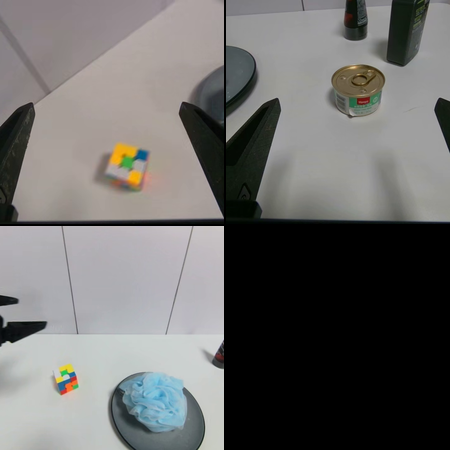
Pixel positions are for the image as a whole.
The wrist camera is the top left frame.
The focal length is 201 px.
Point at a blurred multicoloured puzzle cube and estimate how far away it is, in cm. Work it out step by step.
Position in the image: (128, 166)
Endpoints: (109, 159), (145, 172)
Size in pixels = √((145 - 109)² + (172 - 159)²) = 38 px
True size ≈ 5.9 cm
Depth = focal length · true size / size in pixels = 201 · 5.9 / 38 = 31.2 cm
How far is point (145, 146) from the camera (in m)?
0.380
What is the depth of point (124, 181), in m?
0.317
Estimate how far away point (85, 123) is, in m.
0.442
